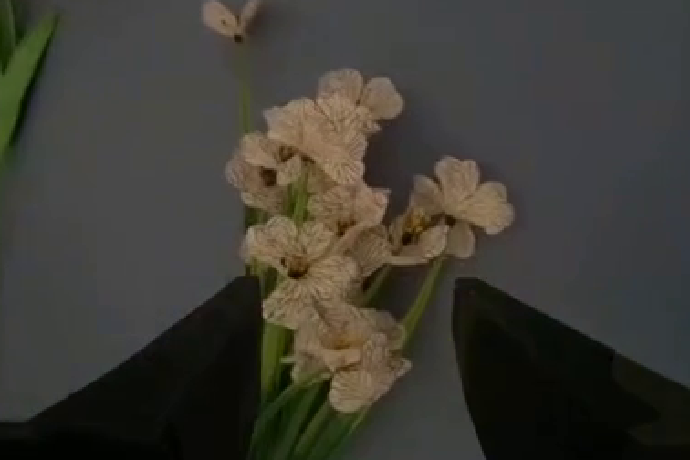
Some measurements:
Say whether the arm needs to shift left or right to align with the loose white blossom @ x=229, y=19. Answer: left
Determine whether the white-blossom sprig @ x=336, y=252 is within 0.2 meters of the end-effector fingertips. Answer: yes
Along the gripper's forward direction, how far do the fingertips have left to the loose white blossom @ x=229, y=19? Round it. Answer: 0.16 meters
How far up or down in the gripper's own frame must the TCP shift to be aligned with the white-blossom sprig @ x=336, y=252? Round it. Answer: down by 0.03 meters
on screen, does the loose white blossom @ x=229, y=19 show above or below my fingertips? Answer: above
